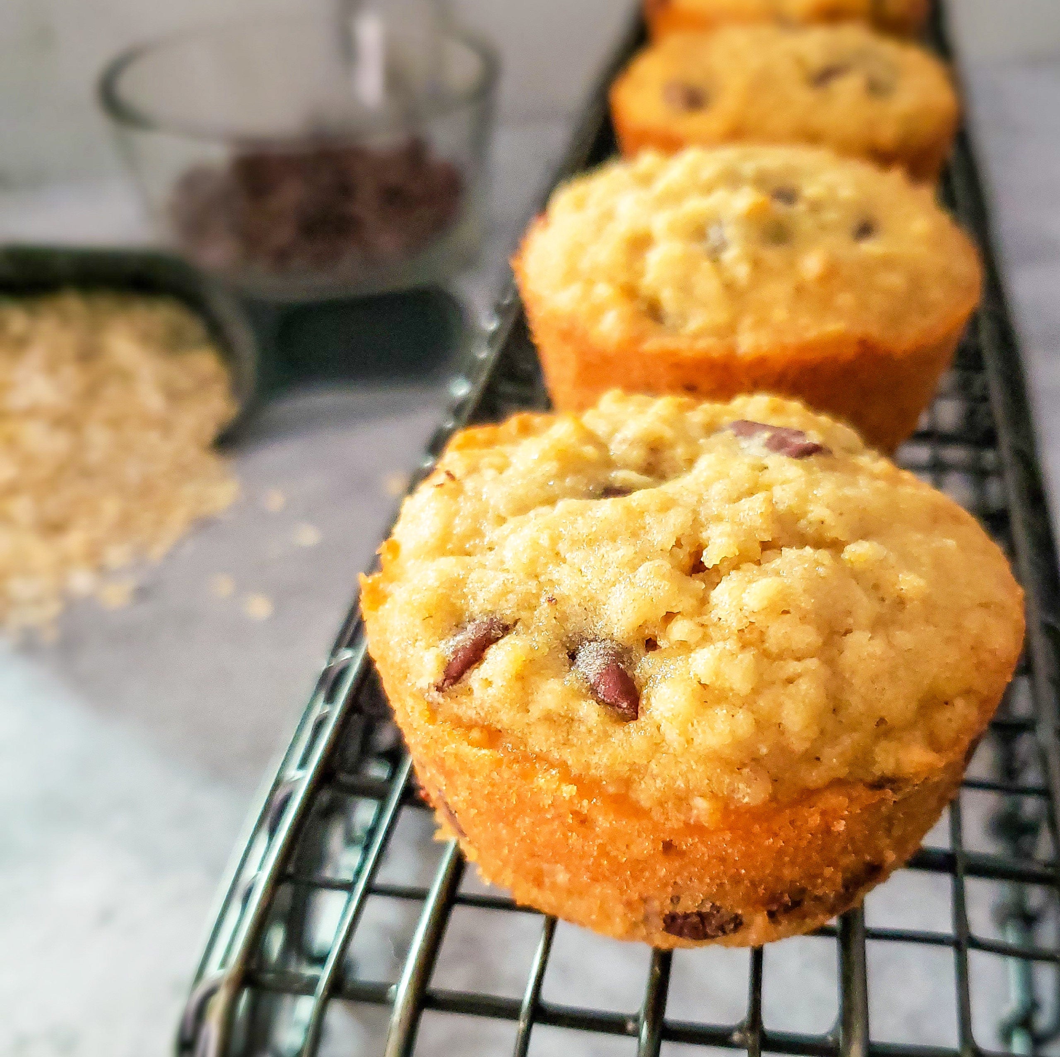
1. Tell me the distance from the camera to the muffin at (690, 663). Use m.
0.165 m
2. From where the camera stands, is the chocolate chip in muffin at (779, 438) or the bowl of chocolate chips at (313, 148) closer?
the chocolate chip in muffin
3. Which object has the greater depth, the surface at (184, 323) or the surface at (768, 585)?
the surface at (184, 323)
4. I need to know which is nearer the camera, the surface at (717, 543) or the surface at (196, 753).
the surface at (717, 543)
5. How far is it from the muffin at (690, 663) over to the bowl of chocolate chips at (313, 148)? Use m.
0.224 m
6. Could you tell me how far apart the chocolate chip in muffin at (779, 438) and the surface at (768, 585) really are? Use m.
0.026 m
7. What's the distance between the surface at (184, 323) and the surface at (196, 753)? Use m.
0.133 m
